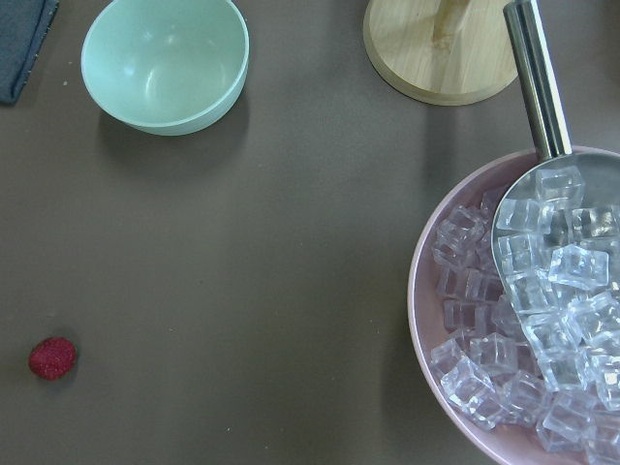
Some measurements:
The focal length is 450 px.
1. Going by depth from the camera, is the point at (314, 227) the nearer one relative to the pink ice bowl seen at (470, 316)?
nope
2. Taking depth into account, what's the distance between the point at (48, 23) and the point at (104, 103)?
Around 0.157 metres, point to point.
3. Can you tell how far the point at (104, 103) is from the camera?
Depth: 0.349 metres.
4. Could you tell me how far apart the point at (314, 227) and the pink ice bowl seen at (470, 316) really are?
They're about 0.139 metres apart.
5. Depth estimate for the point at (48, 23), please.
Approximately 0.428 metres.
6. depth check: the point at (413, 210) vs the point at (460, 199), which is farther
The point at (413, 210) is further away.
